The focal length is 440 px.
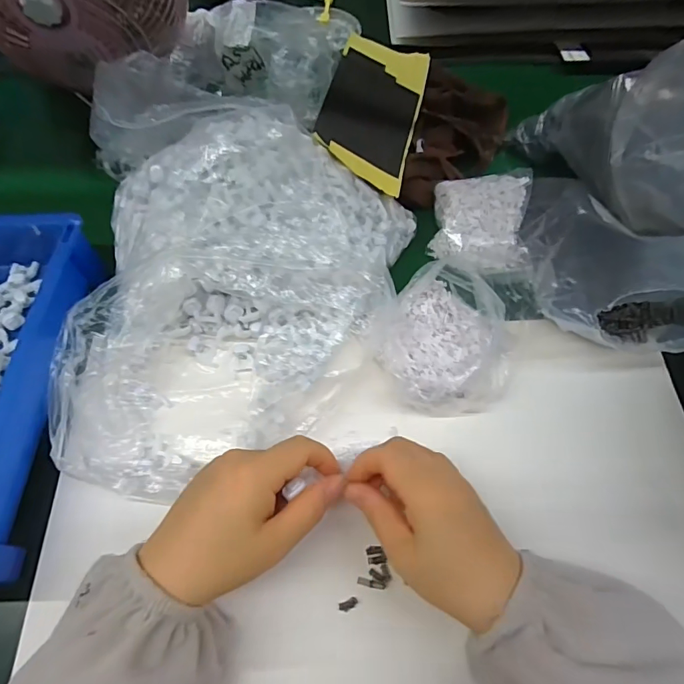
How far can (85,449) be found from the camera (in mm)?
330

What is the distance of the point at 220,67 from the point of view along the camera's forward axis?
0.50 metres

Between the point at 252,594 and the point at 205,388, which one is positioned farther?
the point at 205,388

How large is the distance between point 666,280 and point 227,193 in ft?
1.16

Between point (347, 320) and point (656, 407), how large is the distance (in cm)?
27.7

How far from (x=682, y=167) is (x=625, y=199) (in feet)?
0.18

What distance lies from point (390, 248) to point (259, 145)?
0.491 feet

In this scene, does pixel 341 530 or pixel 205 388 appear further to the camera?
pixel 205 388

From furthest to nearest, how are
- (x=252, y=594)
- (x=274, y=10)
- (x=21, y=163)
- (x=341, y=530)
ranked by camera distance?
1. (x=21, y=163)
2. (x=274, y=10)
3. (x=341, y=530)
4. (x=252, y=594)

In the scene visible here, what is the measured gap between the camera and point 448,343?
0.38m

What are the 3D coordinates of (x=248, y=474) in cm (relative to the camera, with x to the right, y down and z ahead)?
(-5.4, 7.7, 25.7)

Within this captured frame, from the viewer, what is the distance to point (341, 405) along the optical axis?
364 mm

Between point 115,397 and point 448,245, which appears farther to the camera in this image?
point 448,245

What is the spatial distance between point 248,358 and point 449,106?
0.38m

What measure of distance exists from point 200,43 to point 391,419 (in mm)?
449

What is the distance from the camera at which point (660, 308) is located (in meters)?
0.39

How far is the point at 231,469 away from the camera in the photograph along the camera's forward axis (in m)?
0.26

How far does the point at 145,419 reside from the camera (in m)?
0.36

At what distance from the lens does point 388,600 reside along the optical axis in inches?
12.11

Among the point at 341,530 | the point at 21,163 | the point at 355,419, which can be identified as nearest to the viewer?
the point at 341,530

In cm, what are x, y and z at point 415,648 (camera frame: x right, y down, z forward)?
(4.9, 20.7, 29.7)

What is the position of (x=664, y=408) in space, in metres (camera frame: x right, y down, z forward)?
(0.275, 0.057, 0.374)

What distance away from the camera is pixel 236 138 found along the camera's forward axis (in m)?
0.39
